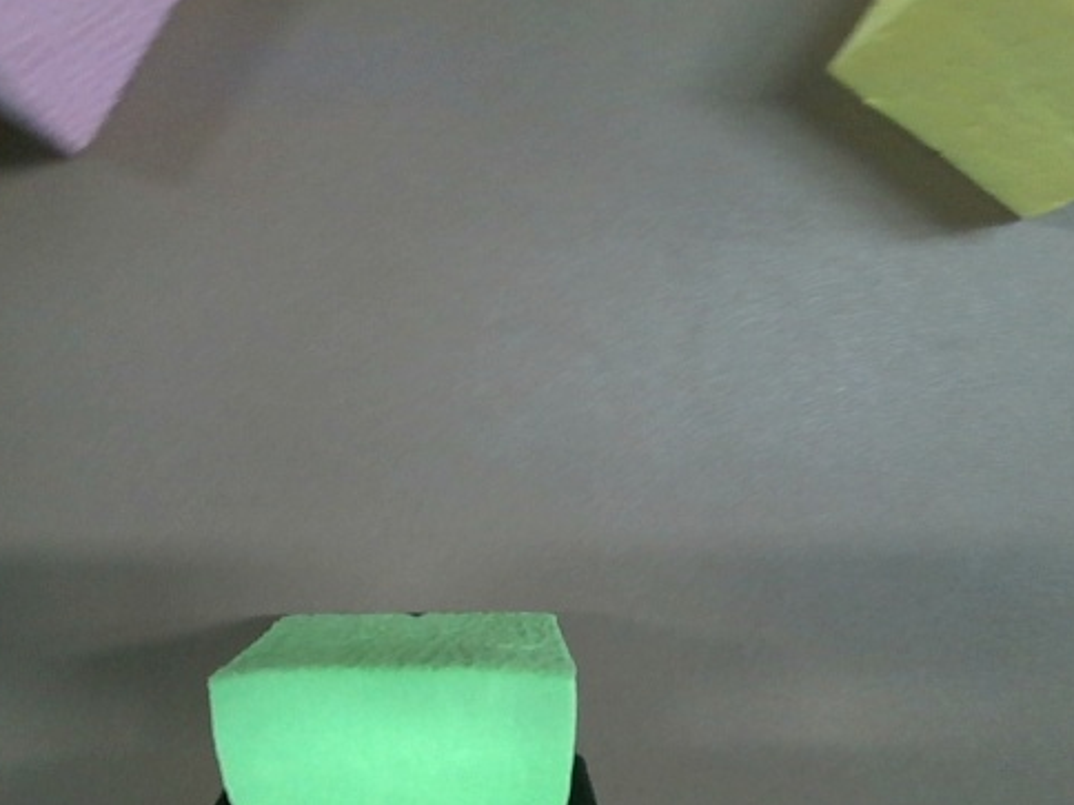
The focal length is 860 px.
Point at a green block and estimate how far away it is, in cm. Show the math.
Location: (378, 732)
Edge pixels: (216, 735), (573, 735)
Size in pixels = 573 - 216 = 357 px
Actual size ≈ 5.5 cm
Distance from the camera = focal length × actual size / size in pixels = 860 × 5.5 / 357 = 13.2 cm
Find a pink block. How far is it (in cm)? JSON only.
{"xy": [36, 27], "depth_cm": 15.8}
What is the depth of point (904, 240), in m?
0.21
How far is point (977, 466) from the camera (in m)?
0.22
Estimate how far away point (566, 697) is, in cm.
13.2
